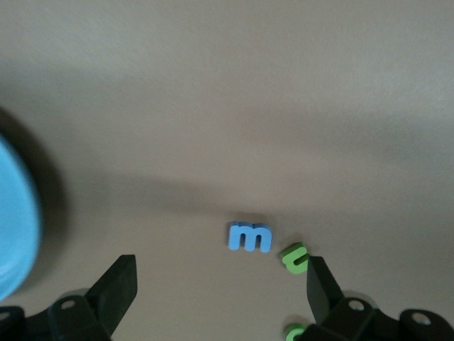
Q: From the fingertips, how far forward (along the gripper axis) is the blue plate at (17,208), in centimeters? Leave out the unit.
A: 9
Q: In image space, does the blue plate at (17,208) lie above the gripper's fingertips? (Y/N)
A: Y
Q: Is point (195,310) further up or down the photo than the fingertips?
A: down
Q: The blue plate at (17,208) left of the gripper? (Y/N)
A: Y
